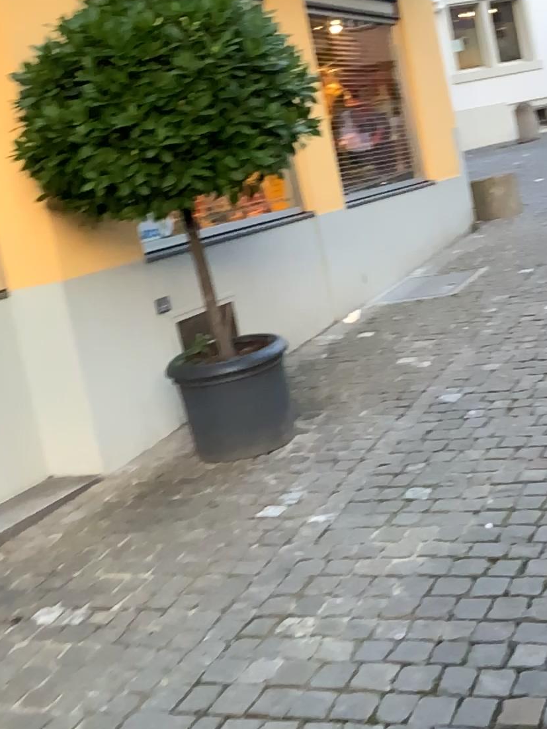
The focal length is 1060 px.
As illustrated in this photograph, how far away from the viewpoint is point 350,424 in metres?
4.83

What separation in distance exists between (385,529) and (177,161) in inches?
64.0

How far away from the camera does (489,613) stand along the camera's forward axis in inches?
114

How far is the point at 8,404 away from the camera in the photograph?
4.77m

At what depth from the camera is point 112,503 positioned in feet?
14.7

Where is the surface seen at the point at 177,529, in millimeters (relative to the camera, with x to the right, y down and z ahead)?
(-357, 607, 4052)

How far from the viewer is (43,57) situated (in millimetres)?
4308

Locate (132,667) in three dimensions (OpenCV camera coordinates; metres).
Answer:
(-0.39, 0.84, 3.07)

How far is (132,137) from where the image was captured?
4.04 meters

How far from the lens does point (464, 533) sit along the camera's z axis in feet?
11.2

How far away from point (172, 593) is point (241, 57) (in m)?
2.10

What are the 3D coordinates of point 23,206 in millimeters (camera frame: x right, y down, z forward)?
(-1117, -706, 4730)

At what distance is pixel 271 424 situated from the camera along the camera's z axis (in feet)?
15.6

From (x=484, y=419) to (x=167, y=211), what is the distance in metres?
1.58

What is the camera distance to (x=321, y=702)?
266 cm
